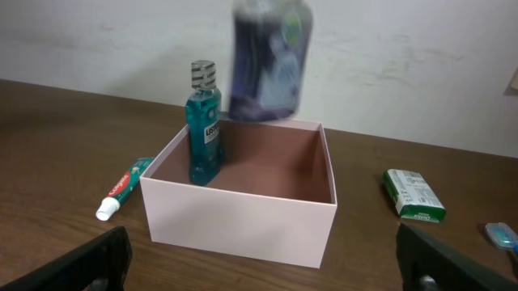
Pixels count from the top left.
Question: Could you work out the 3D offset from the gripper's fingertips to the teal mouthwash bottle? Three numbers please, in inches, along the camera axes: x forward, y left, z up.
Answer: (9.4, 2.6, 3.5)

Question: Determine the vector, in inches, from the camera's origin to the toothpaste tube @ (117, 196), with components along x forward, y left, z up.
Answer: (13.3, 7.1, -2.7)

